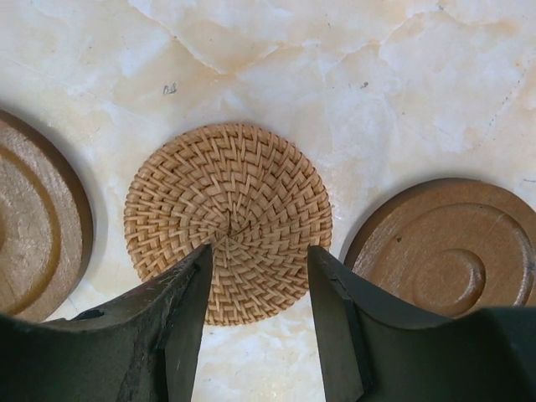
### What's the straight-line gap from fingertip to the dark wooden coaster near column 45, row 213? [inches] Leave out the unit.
3.7

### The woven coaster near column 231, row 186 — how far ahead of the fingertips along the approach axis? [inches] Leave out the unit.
0.8

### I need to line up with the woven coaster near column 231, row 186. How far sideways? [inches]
0.5 to the left

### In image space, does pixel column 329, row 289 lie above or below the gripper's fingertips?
below

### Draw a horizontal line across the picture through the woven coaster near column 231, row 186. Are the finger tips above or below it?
below

